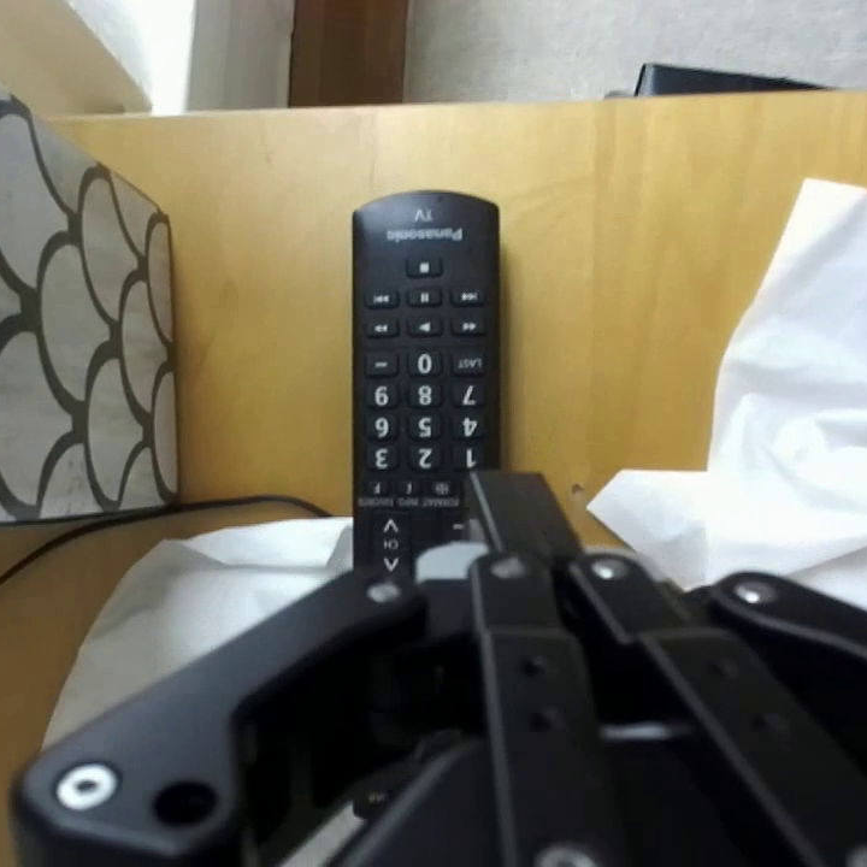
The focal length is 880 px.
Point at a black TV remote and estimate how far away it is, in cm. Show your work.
Pixel: (423, 233)
Edge pixels: (354, 382), (499, 382)
Size in pixels = 499 - 354 = 145 px
Physical size ≈ 4.9 cm
Distance = focal length * physical size / size in pixels = 880 * 4.9 / 145 = 29.7 cm
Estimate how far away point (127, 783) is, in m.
0.09
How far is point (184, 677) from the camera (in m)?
0.10
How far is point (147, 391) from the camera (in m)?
0.30
